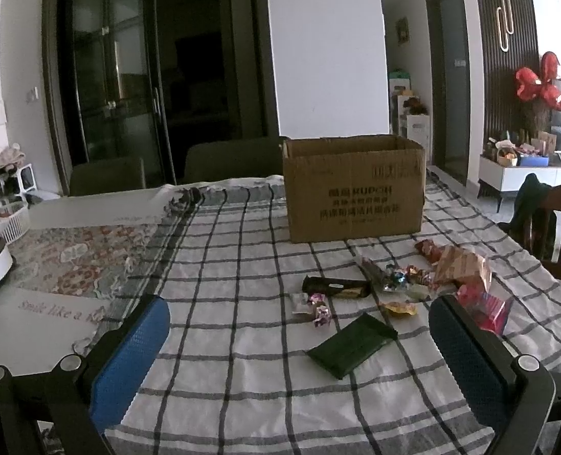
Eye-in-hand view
Is the gap between the camera and the long black glossy bar at (336, 287) smaller than 200 mm? no
Where along the depth axis is the open corrugated cardboard box at (354, 188), counting from the camera? It's roughly 480 mm from the lens.
Is the spot at pixel (139, 127) more remote from the camera than the spot at pixel (428, 20)? no
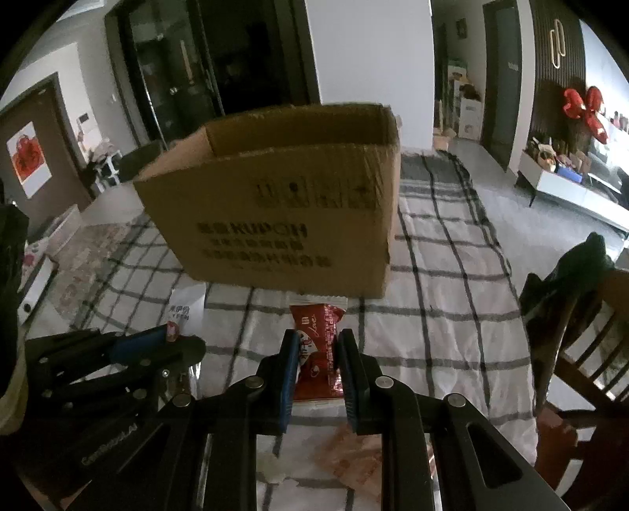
Is the gap between the camera and the cloth at (440, 315) smaller than 300 mm? yes
Where along the depth axis is the orange snack packet at (354, 464), counting from the camera? It's roughly 127 mm from the lens.
Is the red snack packet at (319, 346) more remote from the camera than the spot at pixel (194, 175)? no
